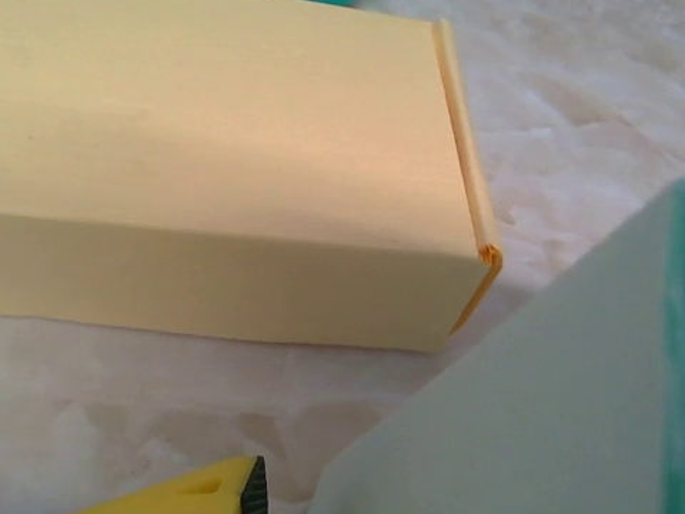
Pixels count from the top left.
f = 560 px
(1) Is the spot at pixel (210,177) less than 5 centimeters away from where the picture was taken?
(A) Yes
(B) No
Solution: B
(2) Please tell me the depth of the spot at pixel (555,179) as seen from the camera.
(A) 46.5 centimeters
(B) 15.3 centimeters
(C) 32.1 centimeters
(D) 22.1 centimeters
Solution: D
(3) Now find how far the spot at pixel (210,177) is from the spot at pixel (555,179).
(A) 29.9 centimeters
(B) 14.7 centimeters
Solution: B
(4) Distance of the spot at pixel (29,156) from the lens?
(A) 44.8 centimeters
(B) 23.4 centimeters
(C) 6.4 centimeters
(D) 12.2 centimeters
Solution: D
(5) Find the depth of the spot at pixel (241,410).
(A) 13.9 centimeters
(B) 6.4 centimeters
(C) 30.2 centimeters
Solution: A
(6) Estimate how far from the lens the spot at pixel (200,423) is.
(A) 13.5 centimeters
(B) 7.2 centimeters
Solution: A
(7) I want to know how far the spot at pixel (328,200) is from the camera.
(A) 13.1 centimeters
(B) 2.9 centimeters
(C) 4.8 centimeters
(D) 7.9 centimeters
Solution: A
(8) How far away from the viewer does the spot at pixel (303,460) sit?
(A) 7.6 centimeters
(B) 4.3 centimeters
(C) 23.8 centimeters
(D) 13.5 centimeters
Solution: D
